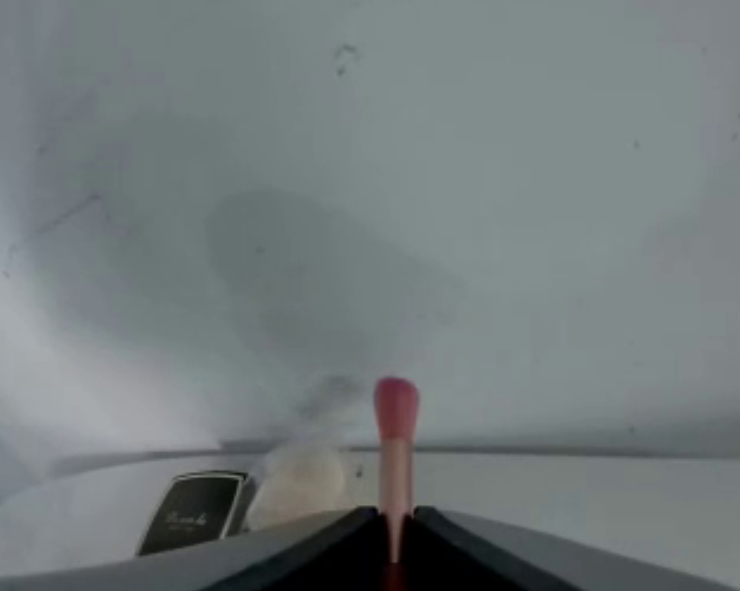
> The compact near (197, 507) and the point at (627, 369): which is further from the camera?
compact near (197, 507)
> How far is the point at (535, 109) from where the picture was taken in centimeters? Digits only.
9.3
> What's the distance from my viewpoint to the point at (98, 398) in centimeters? Digits only.
22.6
> If I'm looking through this camera, how far away is the point at (176, 393) in centimeters? Digits only.
19.7
